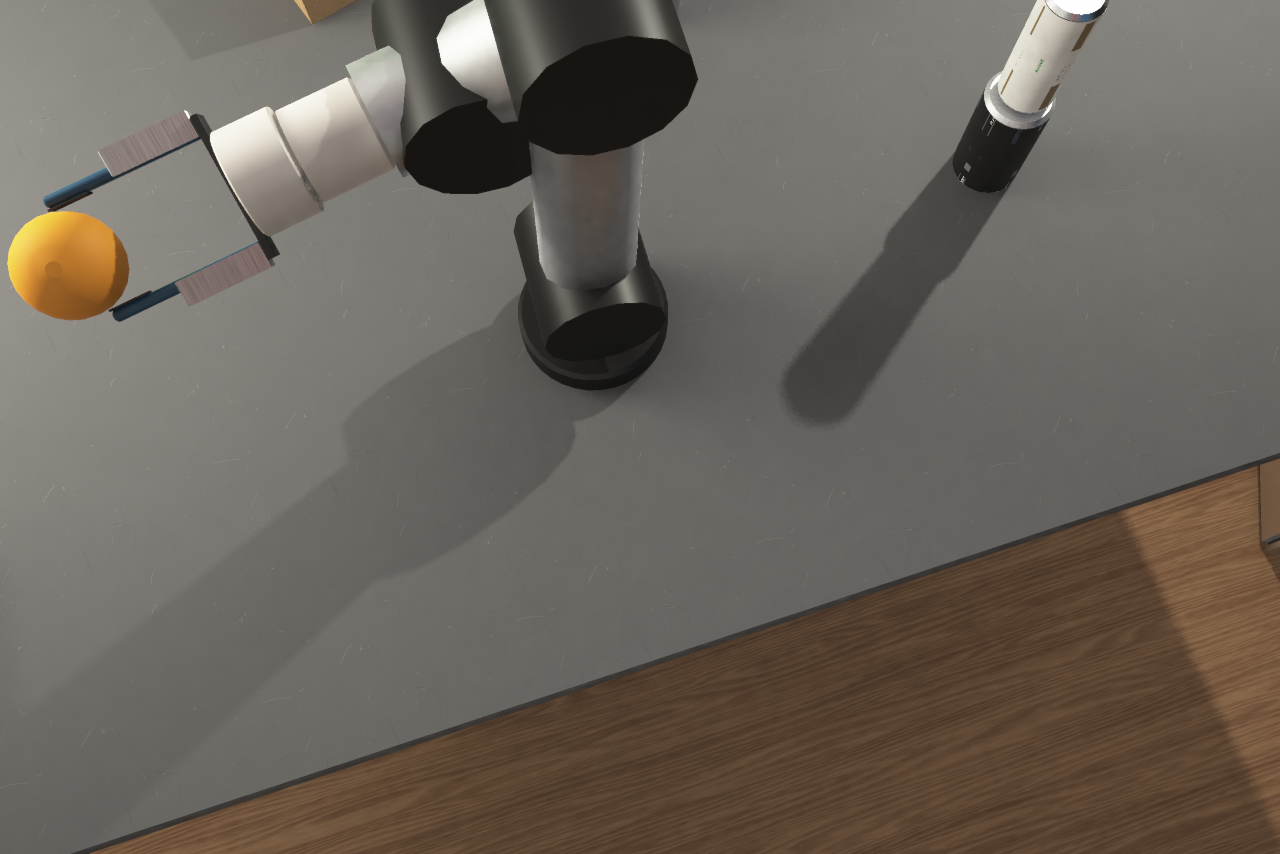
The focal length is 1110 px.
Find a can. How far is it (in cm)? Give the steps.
Location: (1047, 52)
Opposite edges: (1021, 32), (1074, 62)
Apparent size = √((1074 - 1021)² + (62 - 32)²) = 61 px
True size ≈ 5.2 cm
Distance = focal length × true size / apparent size = 1110 × 5.2 / 61 = 94.6 cm
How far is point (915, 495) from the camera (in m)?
1.029
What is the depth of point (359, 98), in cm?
74.5
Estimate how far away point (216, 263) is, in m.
0.770
